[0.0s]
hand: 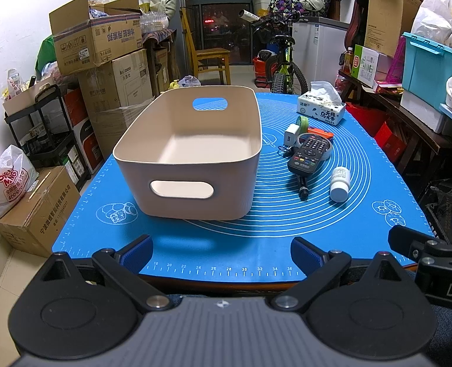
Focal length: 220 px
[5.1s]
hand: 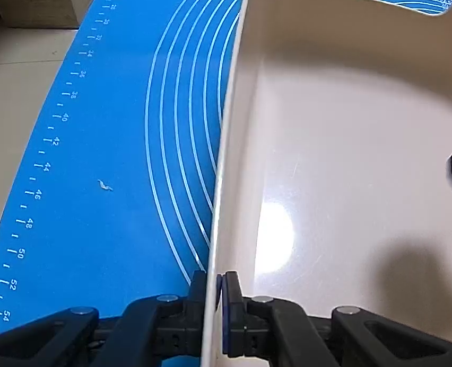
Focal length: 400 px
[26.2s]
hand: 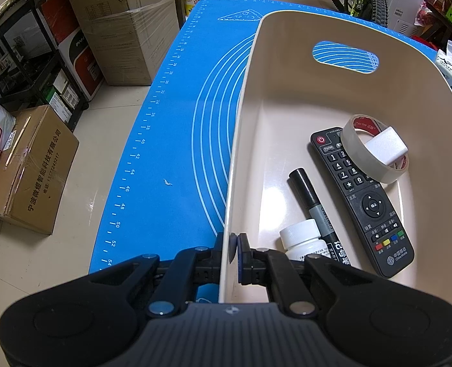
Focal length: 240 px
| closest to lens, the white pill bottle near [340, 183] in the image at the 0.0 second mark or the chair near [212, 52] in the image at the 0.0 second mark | The white pill bottle |
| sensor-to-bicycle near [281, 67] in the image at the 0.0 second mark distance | 108.8 cm |
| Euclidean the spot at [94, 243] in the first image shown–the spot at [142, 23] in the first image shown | 131.1 cm |
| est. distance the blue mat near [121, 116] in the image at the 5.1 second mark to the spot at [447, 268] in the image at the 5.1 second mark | 23.7 cm |
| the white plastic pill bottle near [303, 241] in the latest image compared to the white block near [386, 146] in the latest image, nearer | The white plastic pill bottle |
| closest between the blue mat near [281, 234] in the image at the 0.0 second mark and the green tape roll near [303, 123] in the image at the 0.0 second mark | The blue mat |
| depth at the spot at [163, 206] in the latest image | 22.9 cm |
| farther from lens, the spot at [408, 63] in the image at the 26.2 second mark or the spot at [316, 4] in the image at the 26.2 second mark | The spot at [316, 4] in the image at the 26.2 second mark |
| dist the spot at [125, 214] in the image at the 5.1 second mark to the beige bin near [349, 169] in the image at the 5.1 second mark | 14.4 cm |
